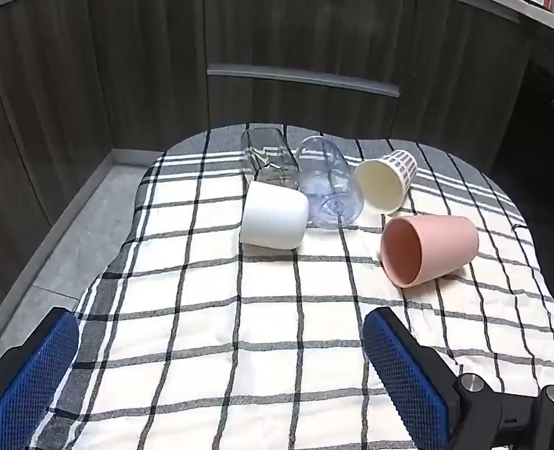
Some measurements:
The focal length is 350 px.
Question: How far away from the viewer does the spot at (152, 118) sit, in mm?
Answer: 1072 millimetres.

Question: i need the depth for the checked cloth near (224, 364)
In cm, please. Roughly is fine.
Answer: 28 centimetres.

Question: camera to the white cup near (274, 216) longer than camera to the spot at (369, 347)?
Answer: Yep.

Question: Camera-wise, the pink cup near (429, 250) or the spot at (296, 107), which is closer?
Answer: The pink cup near (429, 250).

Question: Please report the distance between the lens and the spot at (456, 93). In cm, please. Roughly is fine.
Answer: 90 centimetres.

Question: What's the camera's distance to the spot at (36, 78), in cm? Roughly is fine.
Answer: 66 centimetres.

